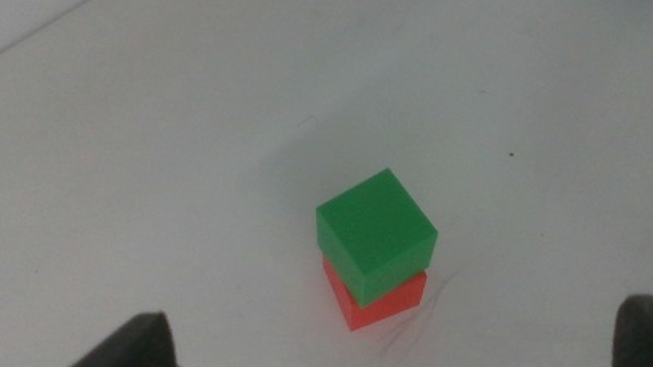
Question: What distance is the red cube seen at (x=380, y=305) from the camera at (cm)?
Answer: approximately 46 cm

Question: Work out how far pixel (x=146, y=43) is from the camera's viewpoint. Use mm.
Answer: approximately 623 mm

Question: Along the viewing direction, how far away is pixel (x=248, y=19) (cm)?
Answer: approximately 64 cm

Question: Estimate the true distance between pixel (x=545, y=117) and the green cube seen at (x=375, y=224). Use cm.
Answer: approximately 23 cm

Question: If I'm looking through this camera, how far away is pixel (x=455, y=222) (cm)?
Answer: approximately 52 cm

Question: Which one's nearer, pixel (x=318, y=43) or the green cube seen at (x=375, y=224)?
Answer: the green cube seen at (x=375, y=224)

